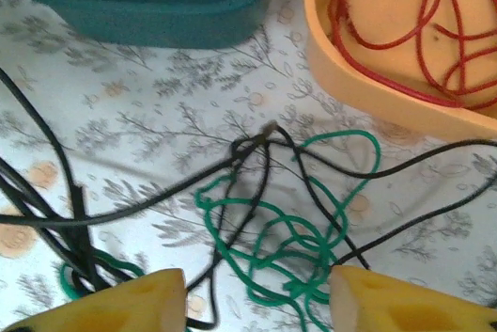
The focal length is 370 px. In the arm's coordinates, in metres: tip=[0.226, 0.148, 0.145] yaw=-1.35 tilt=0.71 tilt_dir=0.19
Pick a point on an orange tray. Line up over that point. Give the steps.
Orange tray: at (364, 100)
Going straight down, the gripper lands at: (251, 265)
Error right in the picture ≈ 0.068 m
Error up in the picture ≈ 0.092 m
Picture right, in the arm's axes = (cos(yaw), sin(yaw)) = (cos(-1.35), sin(-1.35)) = (0.219, -0.976)
Picture up, in the arm's axes = (-sin(yaw), cos(yaw)) = (0.976, 0.219)
Move = error right × picture right + error up × picture up = 0.068 × (0.219, -0.976) + 0.092 × (0.976, 0.219) = (0.105, -0.046) m
Target = tip + move = (0.226, 0.148) + (0.105, -0.046) = (0.331, 0.102) m
Length of the move = √(0.105² + (-0.046)²) = 0.115 m
Already lined up (within 0.02 m)? 0.115 ≥ 0.02, so no
